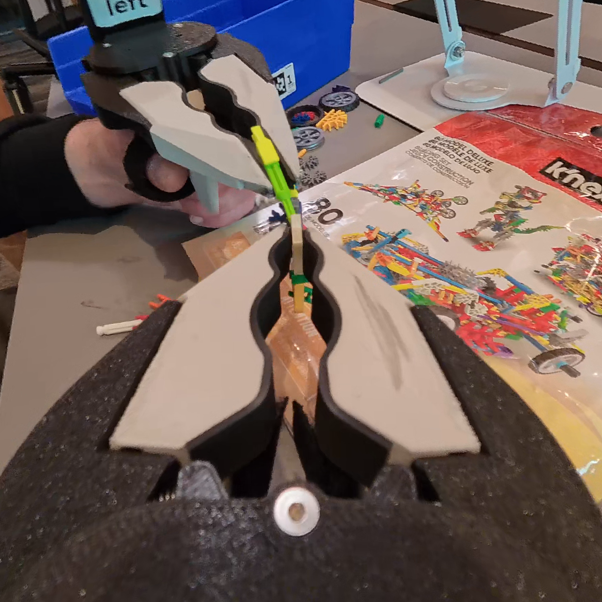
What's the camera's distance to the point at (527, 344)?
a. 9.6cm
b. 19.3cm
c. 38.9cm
b
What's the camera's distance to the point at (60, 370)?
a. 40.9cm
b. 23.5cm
b
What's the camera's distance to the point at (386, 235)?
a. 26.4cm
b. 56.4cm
a
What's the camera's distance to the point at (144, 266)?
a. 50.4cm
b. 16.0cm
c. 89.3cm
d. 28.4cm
d
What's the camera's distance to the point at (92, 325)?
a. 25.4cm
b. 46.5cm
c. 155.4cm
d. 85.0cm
a
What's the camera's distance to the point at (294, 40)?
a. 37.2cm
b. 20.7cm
a
